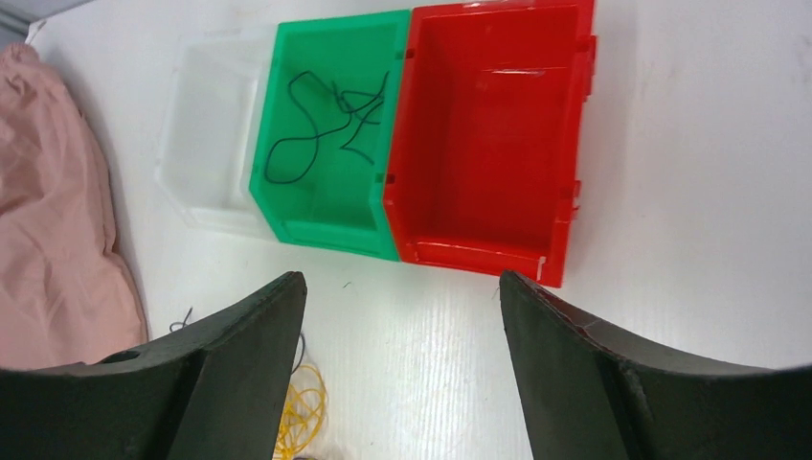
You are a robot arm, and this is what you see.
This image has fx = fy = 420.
[request] Where the red box at x=481, y=191 currently is, that's where the yellow coil at x=305, y=402 should go; what's the move in the camera's left/right, up/down and forward/back directions?
[reply] 6.0 in right / 7.5 in up / 1.8 in back
[request] if the gripper stays where it is, does the green tray at x=336, y=66 have to go left to line up with it?
[reply] no
[request] If the red box at x=481, y=191 is your reference, is the green tray at x=336, y=66 up or down in this image?
[reply] up
